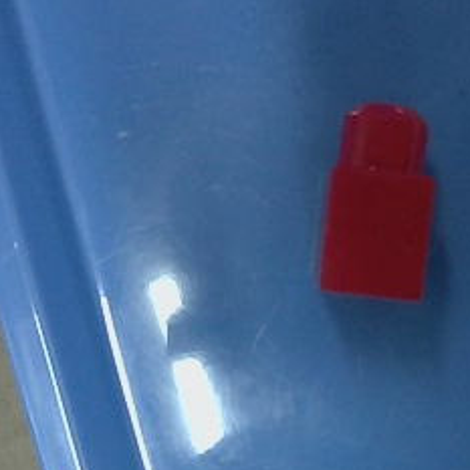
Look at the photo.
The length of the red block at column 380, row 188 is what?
~0.057 m.
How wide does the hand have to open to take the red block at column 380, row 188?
~0.031 m.
